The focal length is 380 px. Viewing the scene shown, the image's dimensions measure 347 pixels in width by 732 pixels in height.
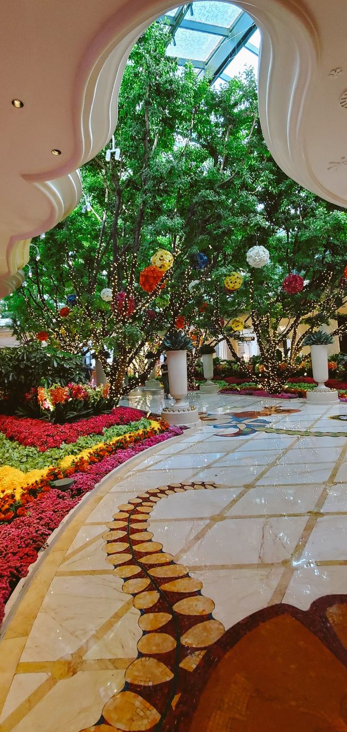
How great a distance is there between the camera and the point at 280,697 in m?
1.56

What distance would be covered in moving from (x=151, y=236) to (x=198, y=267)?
1.63 metres

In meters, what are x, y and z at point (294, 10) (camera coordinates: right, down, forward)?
(0.83, -2.45, 2.51)

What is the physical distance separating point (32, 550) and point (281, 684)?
5.82 feet

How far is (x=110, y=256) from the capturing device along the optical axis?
10597mm

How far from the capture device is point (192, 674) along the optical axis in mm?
1691

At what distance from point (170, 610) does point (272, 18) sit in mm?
4120

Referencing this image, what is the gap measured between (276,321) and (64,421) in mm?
7372

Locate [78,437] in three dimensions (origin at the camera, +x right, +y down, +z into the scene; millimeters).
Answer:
(-1432, 1062, 5816)

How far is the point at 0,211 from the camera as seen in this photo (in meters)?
5.19

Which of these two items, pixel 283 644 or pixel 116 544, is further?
pixel 116 544

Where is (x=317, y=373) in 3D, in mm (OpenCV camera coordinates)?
(3806, 167, 10303)

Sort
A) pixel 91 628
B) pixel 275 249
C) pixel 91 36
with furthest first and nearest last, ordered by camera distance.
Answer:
1. pixel 275 249
2. pixel 91 36
3. pixel 91 628

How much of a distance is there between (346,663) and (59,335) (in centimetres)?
975

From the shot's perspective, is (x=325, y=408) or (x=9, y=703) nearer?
(x=9, y=703)

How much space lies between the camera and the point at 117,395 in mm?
8774

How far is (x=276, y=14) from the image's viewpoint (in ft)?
8.81

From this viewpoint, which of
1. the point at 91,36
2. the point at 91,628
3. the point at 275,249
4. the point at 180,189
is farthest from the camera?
the point at 275,249

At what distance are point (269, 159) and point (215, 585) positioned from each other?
10231mm

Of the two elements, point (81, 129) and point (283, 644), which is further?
point (81, 129)

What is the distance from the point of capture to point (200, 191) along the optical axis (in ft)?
27.3

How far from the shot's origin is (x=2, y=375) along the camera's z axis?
7787 millimetres

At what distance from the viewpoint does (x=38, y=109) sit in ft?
10.4
